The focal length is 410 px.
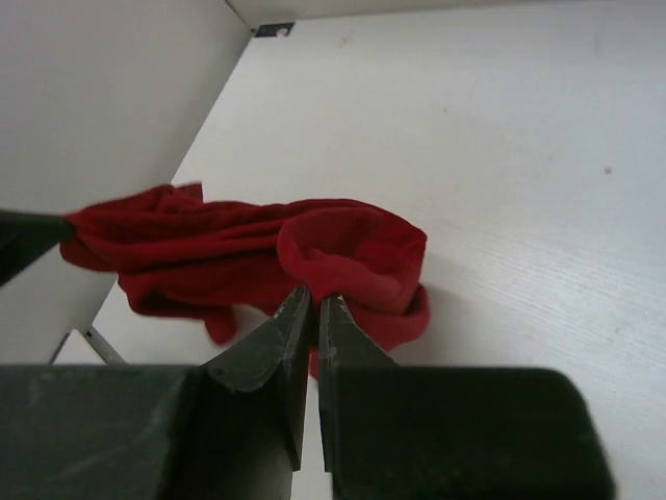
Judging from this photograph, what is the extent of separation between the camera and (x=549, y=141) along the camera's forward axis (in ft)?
1.44

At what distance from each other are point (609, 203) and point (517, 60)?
222 mm

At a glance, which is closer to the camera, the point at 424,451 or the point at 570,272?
the point at 424,451

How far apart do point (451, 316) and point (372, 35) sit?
0.48 meters

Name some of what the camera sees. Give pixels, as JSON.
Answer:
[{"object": "red t-shirt", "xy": [354, 255]}]

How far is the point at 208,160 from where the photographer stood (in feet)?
2.52

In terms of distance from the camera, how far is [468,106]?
20.06 inches

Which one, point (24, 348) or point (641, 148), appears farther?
point (24, 348)

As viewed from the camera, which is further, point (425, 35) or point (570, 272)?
point (425, 35)

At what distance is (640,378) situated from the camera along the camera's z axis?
33.0 centimetres

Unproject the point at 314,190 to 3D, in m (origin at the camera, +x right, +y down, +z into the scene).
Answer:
(-0.027, -0.097, 0.597)

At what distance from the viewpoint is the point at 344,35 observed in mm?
690

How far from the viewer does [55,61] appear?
64.1 cm

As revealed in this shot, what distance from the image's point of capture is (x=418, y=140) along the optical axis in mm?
531

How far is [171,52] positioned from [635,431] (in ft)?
2.89

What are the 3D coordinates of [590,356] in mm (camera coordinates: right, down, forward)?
(225, 88, 352)

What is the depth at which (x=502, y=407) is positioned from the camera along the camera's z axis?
0.109ft

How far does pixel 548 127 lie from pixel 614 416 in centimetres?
29.7
